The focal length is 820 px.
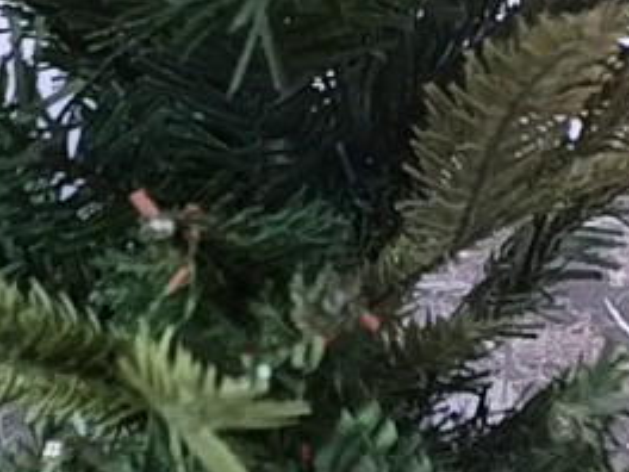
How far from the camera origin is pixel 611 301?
478 mm

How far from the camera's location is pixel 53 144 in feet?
0.41

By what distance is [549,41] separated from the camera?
0.10m

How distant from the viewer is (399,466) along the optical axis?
0.09 meters

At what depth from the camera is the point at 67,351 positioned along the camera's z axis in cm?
9.3

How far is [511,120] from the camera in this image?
4.44 inches

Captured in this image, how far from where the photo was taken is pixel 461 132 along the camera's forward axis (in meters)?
0.12
